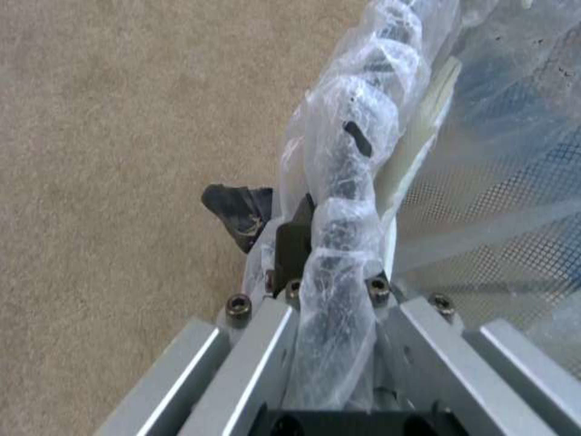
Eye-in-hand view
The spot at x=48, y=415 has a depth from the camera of 291 mm.
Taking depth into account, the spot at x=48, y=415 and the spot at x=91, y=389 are 38 mm apart.
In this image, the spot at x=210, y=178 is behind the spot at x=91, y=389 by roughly 104 mm.
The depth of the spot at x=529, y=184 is 197 mm.
